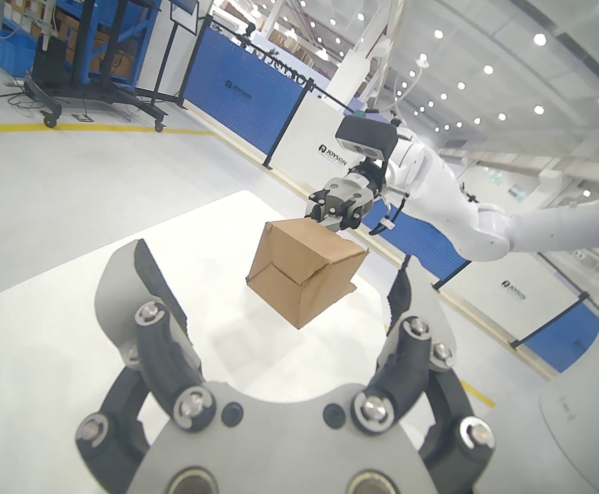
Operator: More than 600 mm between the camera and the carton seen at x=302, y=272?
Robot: nope
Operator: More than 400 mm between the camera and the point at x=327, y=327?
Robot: yep
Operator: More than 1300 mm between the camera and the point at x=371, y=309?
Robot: nope
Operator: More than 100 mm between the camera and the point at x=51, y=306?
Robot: yep
